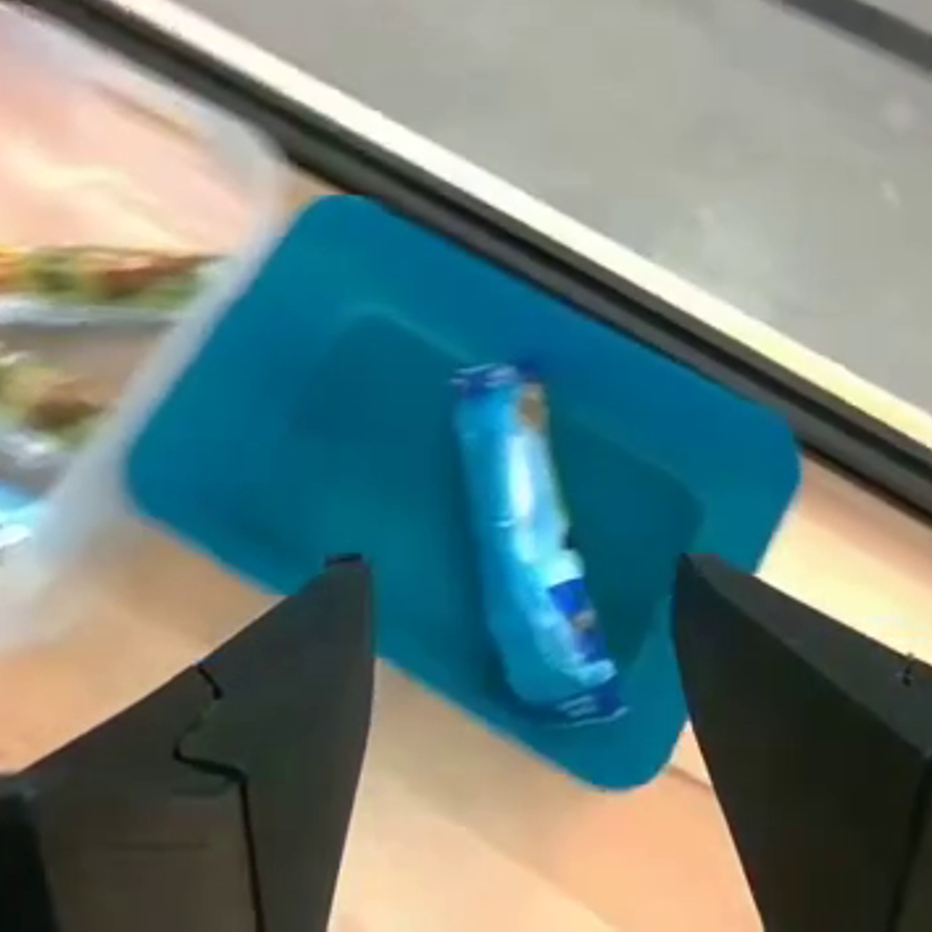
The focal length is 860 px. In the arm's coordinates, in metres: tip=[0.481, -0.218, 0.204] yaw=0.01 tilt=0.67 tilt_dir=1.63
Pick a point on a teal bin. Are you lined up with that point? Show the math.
Teal bin: at (293, 462)
Spot straight below the gripper: (517, 682)
Gap right in the picture: about -0.084 m
Gap up in the picture: about 0.083 m
Picture right, in the arm's axes = (cos(yaw), sin(yaw)) = (cos(0.01), sin(0.01)) = (1.000, 0.010)
Picture up, in the arm's axes = (-sin(yaw), cos(yaw)) = (-0.010, 1.000)
Move = gap right * picture right + gap up * picture up = -0.084 * (1.000, 0.010) + 0.083 * (-0.010, 1.000) = (-0.085, 0.082) m
Target = tip + move = (0.481, -0.218) + (-0.085, 0.082) = (0.396, -0.136) m
Length of the move = sqrt((-0.085)^2 + 0.082^2) = 0.118 m
Lined up (within 0.02 m)? 0.118 >= 0.02, so no
